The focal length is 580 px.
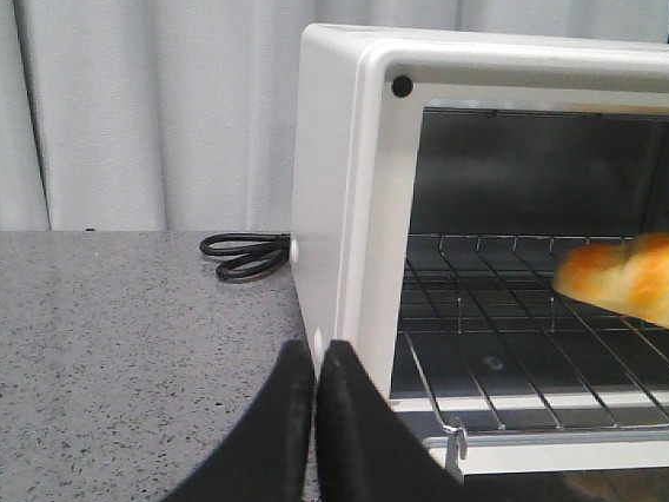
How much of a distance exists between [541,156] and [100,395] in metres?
0.37

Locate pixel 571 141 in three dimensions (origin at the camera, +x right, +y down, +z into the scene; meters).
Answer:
(0.192, -0.089, 0.476)

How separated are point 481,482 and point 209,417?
0.485 ft

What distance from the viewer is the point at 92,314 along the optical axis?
0.43 m

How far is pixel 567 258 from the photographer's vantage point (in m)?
0.32

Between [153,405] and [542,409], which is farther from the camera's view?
[153,405]

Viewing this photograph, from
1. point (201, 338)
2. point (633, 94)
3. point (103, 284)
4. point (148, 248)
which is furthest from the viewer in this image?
point (148, 248)

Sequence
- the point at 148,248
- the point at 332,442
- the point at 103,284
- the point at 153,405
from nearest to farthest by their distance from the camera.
1. the point at 332,442
2. the point at 153,405
3. the point at 103,284
4. the point at 148,248

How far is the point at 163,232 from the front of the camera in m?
0.58

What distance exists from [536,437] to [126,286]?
32.9 cm

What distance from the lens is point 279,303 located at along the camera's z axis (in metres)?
0.46

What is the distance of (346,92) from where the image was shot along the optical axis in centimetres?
22.8

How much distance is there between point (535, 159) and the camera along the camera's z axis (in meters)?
0.48

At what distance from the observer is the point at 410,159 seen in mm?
224

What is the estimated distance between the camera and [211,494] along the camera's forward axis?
2.58 inches

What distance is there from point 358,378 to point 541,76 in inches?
6.34

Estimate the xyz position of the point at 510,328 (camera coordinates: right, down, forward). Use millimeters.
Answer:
(125, 54, 423)

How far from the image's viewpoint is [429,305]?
44.6cm

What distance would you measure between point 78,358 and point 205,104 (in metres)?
0.28

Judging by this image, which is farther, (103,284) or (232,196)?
(232,196)

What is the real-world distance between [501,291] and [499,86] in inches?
11.43

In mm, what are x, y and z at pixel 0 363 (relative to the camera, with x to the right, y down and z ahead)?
(-209, 70, 365)

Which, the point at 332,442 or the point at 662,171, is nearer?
the point at 332,442
